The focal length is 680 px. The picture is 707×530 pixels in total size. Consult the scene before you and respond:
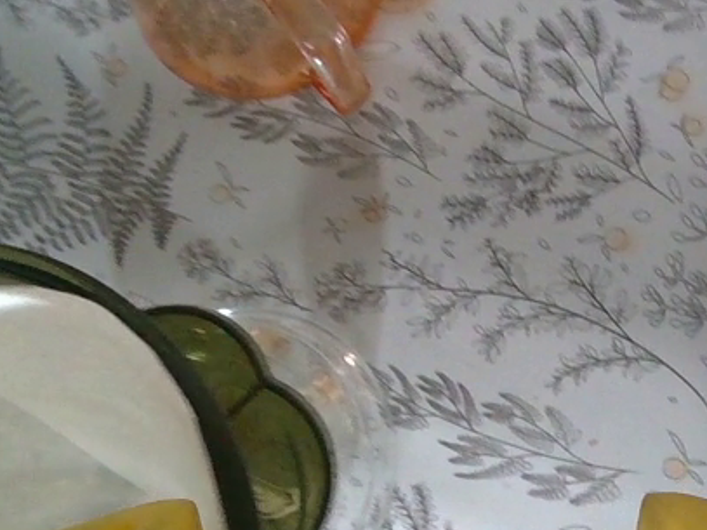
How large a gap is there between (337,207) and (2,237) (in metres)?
0.14

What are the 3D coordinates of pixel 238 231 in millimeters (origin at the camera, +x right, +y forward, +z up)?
(-46, 282, 13)

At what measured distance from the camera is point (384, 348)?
267 millimetres

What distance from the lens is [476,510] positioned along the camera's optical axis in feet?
0.83

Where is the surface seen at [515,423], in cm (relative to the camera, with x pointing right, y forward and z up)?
(6.2, 25.5, -6.1)

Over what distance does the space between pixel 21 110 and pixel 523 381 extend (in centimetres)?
24.0

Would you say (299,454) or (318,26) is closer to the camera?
(299,454)

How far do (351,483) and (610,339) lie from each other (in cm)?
11.4

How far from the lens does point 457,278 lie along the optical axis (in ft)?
0.87

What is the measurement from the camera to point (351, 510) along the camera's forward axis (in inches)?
10.28

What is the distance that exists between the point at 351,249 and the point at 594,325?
0.10 metres

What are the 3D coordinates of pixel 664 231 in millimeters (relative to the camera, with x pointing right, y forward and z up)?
(121, 255, 13)

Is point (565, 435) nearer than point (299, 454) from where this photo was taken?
No

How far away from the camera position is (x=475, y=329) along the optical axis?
0.26m

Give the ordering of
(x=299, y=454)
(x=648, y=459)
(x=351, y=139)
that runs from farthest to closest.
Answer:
(x=351, y=139) → (x=648, y=459) → (x=299, y=454)

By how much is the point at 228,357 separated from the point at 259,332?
105mm

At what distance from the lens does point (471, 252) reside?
0.872ft

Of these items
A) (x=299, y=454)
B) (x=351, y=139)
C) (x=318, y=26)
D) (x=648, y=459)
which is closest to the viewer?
(x=299, y=454)

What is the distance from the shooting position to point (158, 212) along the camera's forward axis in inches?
11.33

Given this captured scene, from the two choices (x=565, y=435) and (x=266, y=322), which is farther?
(x=266, y=322)

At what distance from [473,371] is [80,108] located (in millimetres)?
199

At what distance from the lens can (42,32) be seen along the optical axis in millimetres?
306

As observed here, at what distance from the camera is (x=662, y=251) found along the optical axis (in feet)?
0.83
